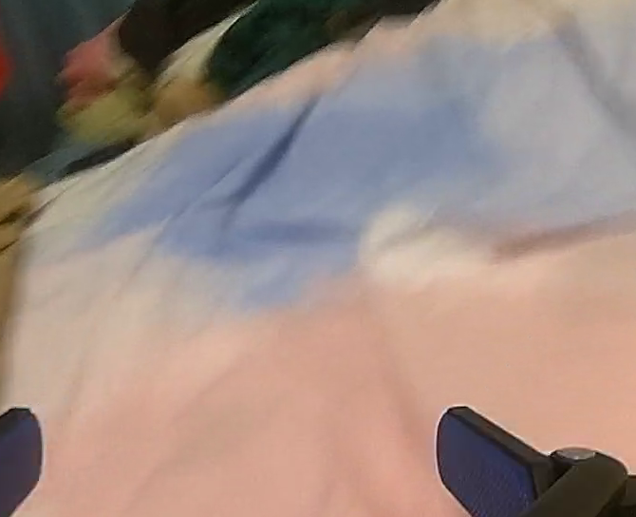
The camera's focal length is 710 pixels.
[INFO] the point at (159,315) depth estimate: 33.6 cm.
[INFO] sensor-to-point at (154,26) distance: 107.2 cm.
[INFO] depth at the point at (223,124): 48.2 cm.
